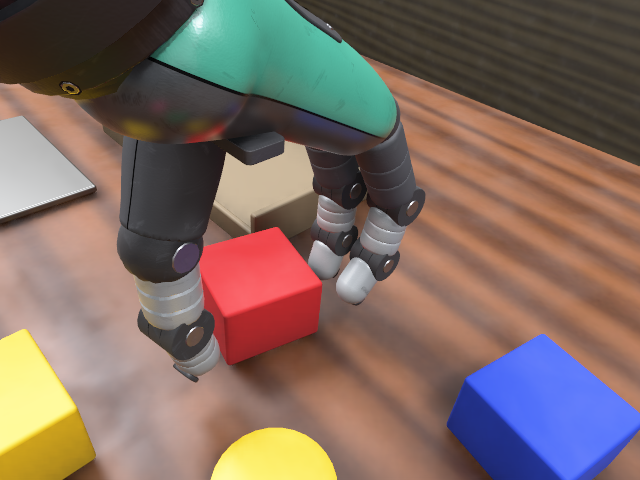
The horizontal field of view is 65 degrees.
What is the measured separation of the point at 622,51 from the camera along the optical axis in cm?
144.8

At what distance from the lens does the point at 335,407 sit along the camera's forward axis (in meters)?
0.253

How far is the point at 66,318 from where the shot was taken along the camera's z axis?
285 millimetres

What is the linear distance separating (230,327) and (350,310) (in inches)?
3.38

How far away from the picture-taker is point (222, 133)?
12.6 cm

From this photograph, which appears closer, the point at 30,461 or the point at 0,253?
the point at 30,461

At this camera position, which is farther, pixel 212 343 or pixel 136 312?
pixel 136 312

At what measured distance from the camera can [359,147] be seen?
18.0cm

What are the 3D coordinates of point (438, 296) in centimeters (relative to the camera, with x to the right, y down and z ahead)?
(7.6, 3.6, 32.2)

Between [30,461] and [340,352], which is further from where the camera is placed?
[340,352]

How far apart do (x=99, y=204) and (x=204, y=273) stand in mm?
155

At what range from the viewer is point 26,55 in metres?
0.085

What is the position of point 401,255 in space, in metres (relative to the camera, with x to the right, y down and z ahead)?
(0.057, 0.011, 0.352)

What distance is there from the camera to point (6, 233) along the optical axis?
33.9 cm

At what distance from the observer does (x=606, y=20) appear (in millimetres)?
1447

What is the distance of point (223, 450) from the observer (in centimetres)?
23.1

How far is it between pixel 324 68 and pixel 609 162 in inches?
17.43

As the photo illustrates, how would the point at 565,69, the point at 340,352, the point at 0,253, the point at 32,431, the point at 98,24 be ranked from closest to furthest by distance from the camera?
the point at 98,24, the point at 32,431, the point at 340,352, the point at 0,253, the point at 565,69

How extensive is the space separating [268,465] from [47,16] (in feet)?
0.593

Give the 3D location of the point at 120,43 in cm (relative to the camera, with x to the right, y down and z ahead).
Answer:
(-3.6, -3.5, 8.9)

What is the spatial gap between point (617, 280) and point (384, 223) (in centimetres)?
20.0

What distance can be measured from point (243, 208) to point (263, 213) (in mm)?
55

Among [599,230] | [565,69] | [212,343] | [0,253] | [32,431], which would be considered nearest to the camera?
[32,431]
